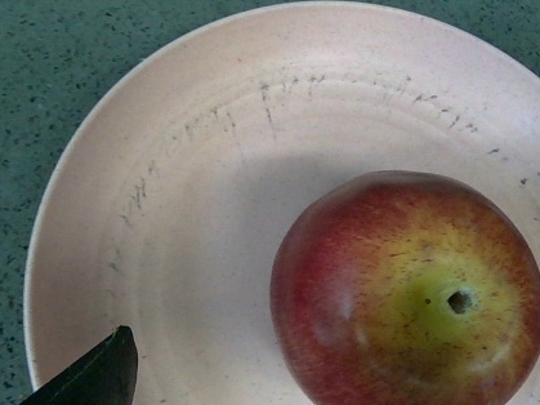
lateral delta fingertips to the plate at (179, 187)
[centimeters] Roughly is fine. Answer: From here, 5 cm left.
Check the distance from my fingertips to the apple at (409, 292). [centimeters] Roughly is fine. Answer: About 3 cm.
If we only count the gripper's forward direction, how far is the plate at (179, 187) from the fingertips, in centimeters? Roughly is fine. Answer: Looks like 10 cm.
